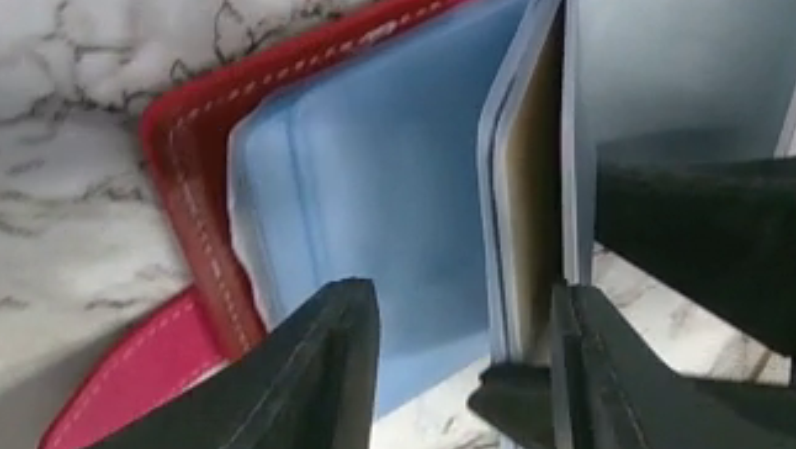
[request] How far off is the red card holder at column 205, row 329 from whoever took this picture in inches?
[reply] Approximately 7.2 in
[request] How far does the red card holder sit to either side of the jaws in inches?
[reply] 2.0 in left
